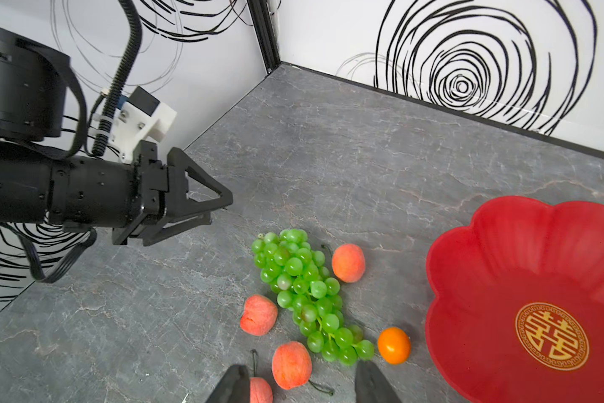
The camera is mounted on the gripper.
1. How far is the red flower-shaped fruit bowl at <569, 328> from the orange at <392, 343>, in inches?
approximately 7 in
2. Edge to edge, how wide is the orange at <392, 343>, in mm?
approximately 32 mm
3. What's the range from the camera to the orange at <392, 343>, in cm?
approximately 28 cm
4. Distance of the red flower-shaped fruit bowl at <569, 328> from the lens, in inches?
approximately 11 in
